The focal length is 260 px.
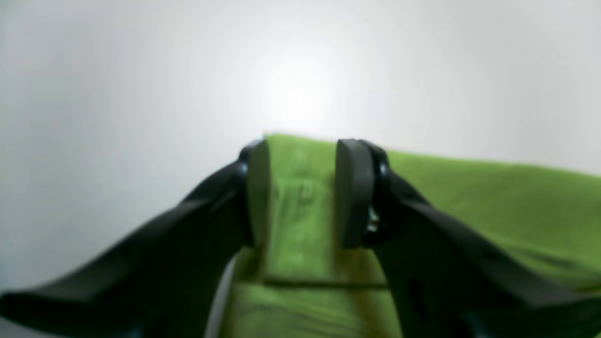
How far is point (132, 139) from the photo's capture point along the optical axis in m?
0.172

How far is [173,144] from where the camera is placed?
172 mm

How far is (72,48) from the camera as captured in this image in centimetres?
18.2

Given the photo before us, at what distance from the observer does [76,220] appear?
0.540 ft

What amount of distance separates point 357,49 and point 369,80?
2.6 cm

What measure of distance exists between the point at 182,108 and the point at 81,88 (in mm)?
75

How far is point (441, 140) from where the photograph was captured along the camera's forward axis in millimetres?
173

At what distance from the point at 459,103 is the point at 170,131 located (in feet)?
0.658

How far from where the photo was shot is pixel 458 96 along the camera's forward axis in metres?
0.178

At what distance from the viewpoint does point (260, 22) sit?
18.5 centimetres

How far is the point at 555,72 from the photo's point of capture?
7.21 inches

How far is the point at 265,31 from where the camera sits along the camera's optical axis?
7.27 inches

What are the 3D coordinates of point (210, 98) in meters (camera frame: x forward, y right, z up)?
(0.177, -0.066, 0.051)

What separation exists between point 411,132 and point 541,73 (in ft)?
0.359

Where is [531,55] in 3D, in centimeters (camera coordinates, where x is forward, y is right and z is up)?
(18.5, 16.6, 8.6)

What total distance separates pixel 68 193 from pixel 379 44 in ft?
0.776

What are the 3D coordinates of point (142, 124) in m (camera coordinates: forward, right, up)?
(0.174, -0.111, 0.033)

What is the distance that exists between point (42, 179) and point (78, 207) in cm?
3.4
